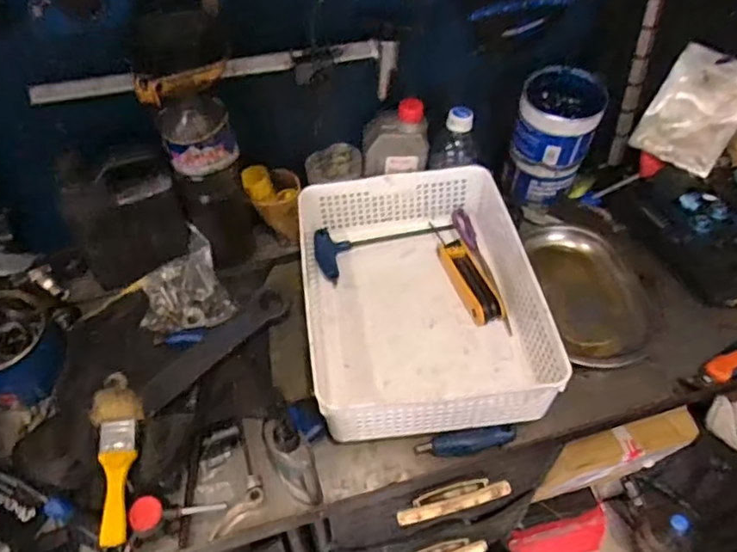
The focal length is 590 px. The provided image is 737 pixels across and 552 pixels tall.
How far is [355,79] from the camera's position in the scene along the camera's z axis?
70.5 centimetres

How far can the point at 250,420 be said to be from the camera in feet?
2.089

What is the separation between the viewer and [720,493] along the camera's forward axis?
113.8cm

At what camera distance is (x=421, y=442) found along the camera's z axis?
62.3cm

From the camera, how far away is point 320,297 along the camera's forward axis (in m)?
0.736

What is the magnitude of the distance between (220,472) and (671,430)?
2.675ft

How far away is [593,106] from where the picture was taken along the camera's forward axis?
78.4 centimetres

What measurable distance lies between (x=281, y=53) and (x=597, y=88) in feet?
1.346

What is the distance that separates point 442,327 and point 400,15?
35.7 centimetres

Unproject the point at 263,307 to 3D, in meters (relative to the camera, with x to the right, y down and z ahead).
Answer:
(-0.128, 0.038, 0.717)

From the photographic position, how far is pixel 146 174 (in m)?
0.678

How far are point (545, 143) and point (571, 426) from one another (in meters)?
0.350

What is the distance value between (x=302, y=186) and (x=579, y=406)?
1.437 ft

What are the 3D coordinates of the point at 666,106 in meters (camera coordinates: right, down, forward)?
(0.408, -0.233, 0.827)

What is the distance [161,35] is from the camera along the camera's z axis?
0.596 m

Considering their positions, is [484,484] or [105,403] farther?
[484,484]

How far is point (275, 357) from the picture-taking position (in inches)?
27.43

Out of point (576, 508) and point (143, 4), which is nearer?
point (143, 4)

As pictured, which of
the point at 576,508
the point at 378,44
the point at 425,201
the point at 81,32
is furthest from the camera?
the point at 576,508

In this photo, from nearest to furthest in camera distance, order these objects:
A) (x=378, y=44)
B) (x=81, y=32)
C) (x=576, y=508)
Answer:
(x=81, y=32), (x=378, y=44), (x=576, y=508)

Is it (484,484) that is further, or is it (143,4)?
(484,484)

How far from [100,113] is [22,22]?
114mm

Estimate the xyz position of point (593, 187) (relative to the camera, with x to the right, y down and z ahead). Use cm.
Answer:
(32.3, -12.7, 86.2)
